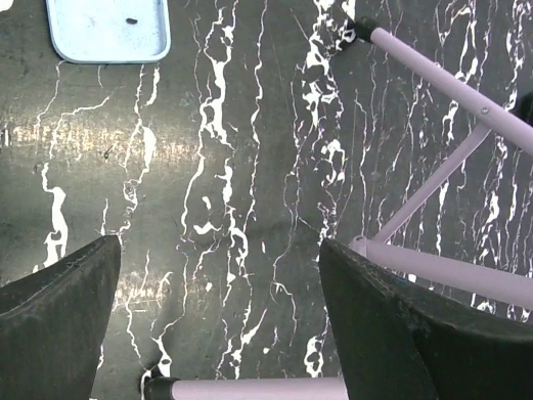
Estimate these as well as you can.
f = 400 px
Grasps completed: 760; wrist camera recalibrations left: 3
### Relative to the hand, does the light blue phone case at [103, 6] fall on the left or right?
left

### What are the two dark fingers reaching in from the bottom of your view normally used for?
They are normally used for gripping and holding objects.

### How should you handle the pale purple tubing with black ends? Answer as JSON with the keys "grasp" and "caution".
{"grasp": "close the fingers around a straight section of one tube, away from the joints", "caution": "move slowly, since the connected tubes may shift or swing"}

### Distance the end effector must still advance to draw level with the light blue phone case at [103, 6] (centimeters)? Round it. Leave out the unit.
18

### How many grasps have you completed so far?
I have completed 760 grasps so far.

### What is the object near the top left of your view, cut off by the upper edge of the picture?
It is a shallow, light blue, tray-like object with rounded corners and a raised rim.

